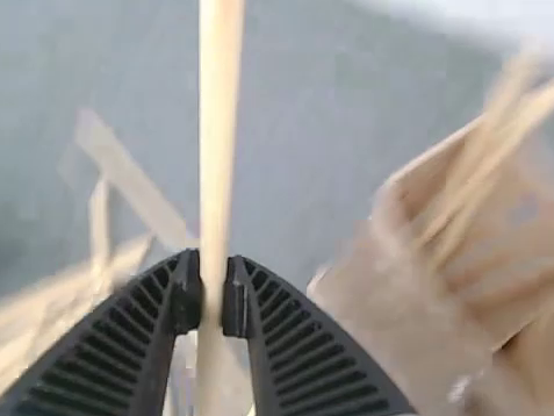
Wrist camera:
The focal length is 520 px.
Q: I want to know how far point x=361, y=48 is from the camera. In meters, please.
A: about 0.444 meters
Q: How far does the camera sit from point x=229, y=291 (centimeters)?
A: about 12.1 centimeters
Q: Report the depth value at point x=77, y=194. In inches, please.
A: about 14.1 inches
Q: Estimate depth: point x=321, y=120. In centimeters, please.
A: about 41.1 centimeters
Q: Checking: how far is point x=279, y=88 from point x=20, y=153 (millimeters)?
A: about 200 millimeters
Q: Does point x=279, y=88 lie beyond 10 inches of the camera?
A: yes
